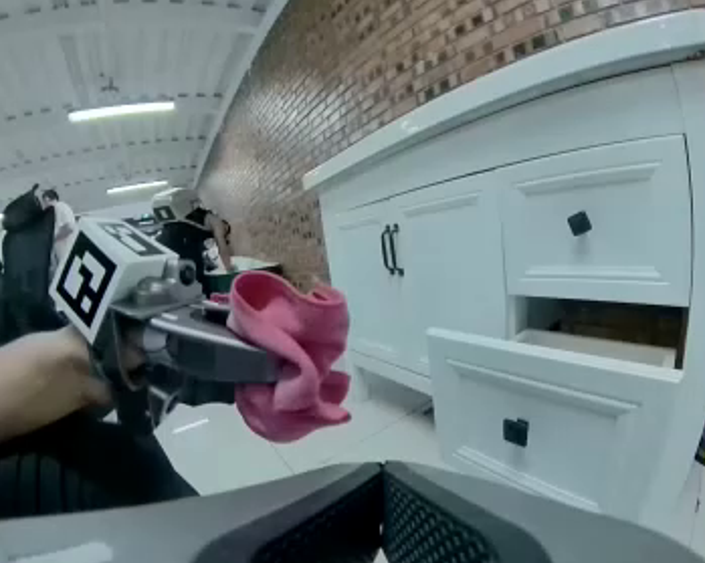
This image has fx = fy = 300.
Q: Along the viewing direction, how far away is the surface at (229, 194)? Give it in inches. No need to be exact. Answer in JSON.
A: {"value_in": 170}
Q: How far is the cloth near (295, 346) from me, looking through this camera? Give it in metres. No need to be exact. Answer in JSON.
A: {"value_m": 0.19}
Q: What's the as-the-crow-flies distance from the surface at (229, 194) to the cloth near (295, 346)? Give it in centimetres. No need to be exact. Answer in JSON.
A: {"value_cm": 469}
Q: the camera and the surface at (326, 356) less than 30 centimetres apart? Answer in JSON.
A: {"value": true}
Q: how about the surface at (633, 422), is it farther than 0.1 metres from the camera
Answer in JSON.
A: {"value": true}
